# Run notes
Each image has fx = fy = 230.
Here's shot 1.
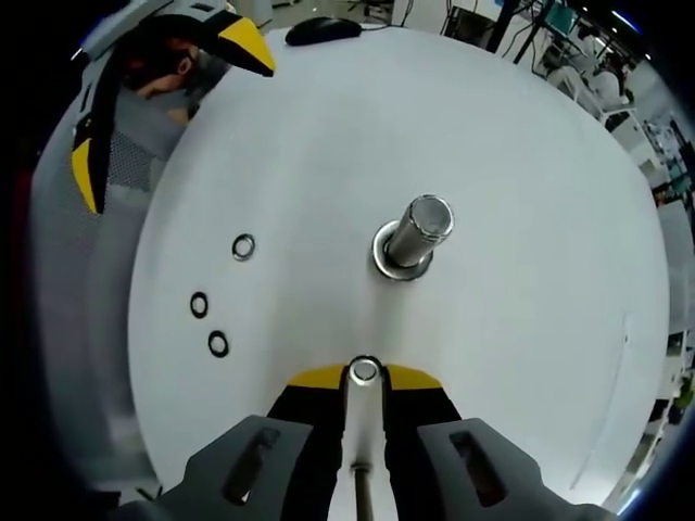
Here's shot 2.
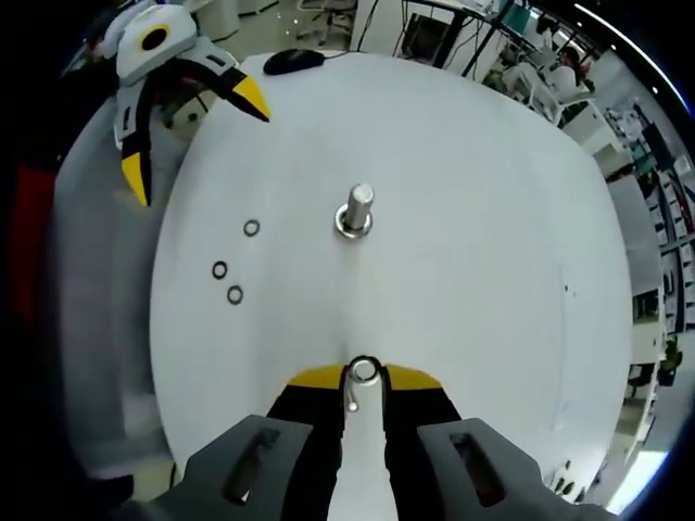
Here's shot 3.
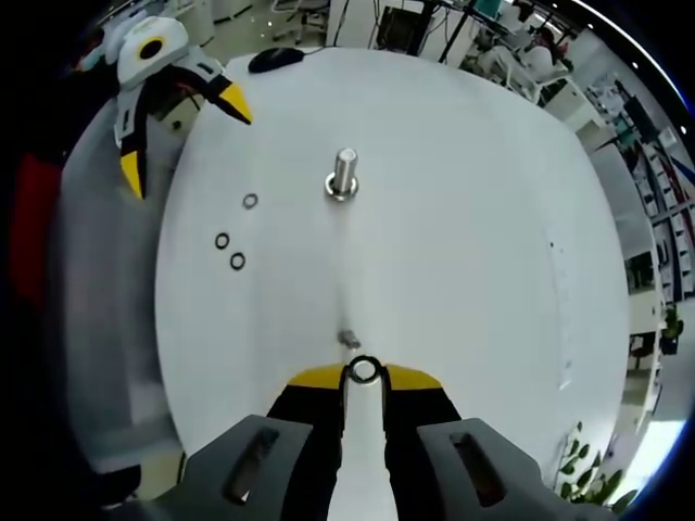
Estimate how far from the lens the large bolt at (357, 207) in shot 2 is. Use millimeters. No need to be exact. Approximately 178mm.
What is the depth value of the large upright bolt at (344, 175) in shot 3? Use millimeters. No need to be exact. That's 207mm.
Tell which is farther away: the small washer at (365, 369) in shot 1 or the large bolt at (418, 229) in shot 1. The more distant is the small washer.
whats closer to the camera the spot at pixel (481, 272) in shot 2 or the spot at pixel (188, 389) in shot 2 The spot at pixel (188, 389) in shot 2, it seems.
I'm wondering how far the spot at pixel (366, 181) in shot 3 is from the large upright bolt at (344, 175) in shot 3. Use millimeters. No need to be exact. I'd say 59mm.
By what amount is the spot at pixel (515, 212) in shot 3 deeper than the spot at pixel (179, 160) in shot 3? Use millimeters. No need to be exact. Something like 54mm.
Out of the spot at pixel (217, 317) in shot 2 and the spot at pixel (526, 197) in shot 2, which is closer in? Going with the spot at pixel (217, 317) in shot 2.
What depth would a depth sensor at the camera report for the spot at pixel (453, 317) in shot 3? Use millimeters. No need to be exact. 238mm, roughly.
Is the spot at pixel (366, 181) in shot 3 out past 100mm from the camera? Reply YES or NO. YES
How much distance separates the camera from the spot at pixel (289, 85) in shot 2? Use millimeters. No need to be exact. I'd say 276mm.
